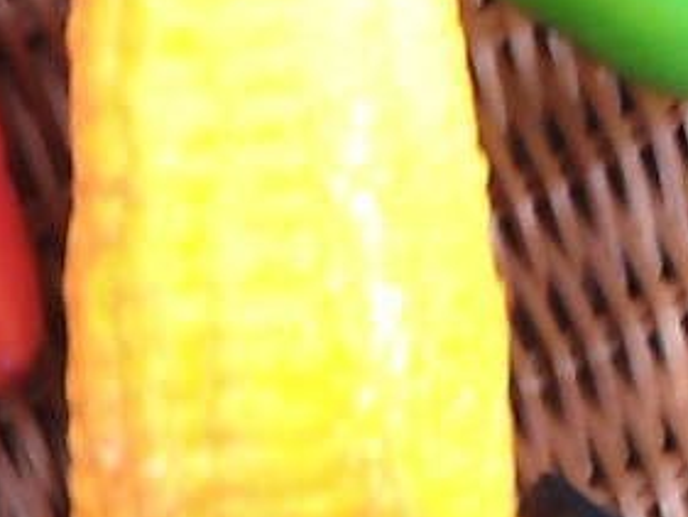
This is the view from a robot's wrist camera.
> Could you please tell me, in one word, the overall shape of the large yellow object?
Elongated
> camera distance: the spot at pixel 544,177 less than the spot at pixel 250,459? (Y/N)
N
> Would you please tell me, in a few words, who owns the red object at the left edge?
The photo can't tell me that.
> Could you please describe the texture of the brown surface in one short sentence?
It has a woven, wicker-like texture.
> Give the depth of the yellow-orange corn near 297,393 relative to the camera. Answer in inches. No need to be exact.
4 inches
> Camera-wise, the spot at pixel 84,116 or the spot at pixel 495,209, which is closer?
the spot at pixel 84,116
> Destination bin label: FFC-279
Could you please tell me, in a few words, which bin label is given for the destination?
Bin label FFC-279
